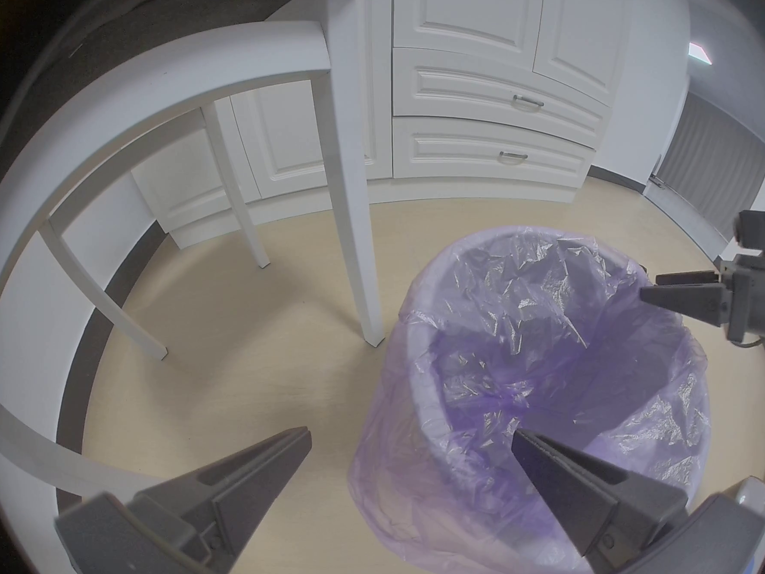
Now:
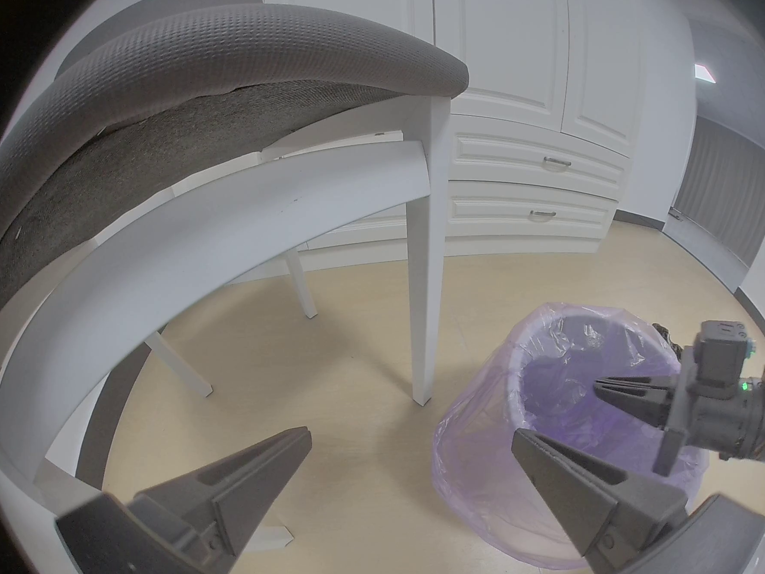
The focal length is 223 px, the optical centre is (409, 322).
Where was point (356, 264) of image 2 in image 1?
[314, 211]
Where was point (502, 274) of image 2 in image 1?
[469, 217]
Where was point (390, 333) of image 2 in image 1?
[344, 275]
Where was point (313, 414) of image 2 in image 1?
[263, 363]
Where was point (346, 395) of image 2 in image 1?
[295, 341]
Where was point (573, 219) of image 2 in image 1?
[546, 164]
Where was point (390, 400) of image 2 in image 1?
[341, 343]
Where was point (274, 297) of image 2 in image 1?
[227, 252]
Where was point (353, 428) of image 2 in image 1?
[302, 374]
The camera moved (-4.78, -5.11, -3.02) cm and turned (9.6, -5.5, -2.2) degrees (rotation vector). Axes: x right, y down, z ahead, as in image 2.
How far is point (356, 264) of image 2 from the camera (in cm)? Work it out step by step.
Match in image 1: (314, 211)
Lens distortion: too large to triangulate
Depth by eye ≈ 74.8 cm
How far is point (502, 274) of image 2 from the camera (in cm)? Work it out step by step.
Match in image 1: (469, 217)
Lens distortion: too large to triangulate
Depth by eye ≈ 68.9 cm
